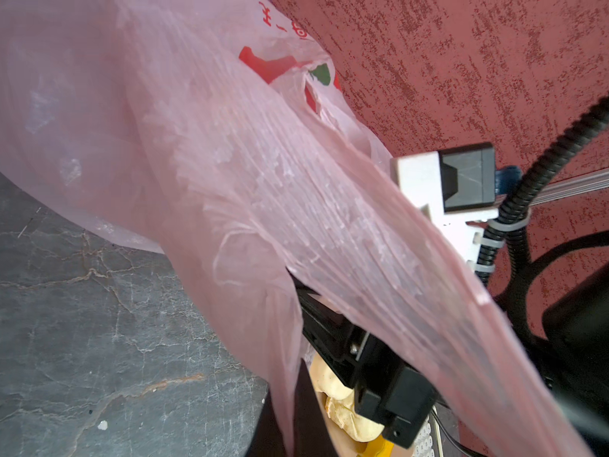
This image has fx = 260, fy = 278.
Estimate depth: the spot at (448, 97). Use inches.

22.2in.

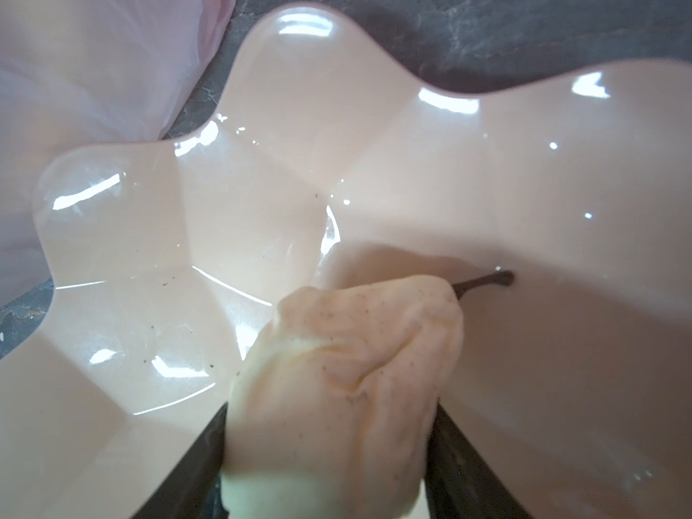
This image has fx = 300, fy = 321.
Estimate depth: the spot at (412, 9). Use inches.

5.5in.

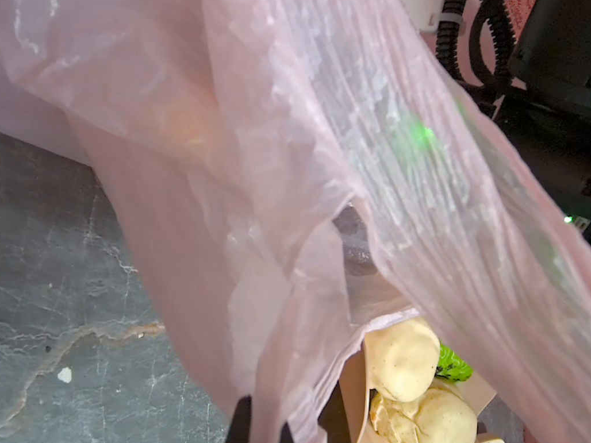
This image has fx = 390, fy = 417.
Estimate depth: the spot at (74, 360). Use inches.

6.9in.

